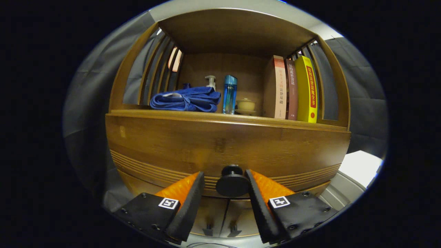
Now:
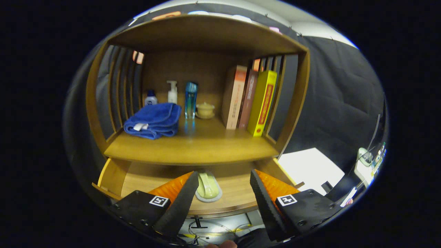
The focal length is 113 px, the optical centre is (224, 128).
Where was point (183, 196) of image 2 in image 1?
on the gripper
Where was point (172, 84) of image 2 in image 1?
[210, 79]
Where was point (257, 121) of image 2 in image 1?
[309, 104]
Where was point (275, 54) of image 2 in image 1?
[301, 46]
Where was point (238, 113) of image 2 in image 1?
[286, 100]
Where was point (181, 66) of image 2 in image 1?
[219, 64]
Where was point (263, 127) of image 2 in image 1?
[317, 112]
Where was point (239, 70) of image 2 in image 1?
[277, 58]
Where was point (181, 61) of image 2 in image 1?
[219, 60]
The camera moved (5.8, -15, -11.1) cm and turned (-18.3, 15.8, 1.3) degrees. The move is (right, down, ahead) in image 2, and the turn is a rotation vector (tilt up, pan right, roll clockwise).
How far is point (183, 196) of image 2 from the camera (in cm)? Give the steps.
Match in image 1: it moves with the camera, so can't triangulate
Depth by eye ≈ 8.5 cm
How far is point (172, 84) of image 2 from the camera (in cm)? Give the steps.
Match in image 1: (210, 79)
Lens distortion: too large to triangulate
Depth by eye ≈ 43.1 cm
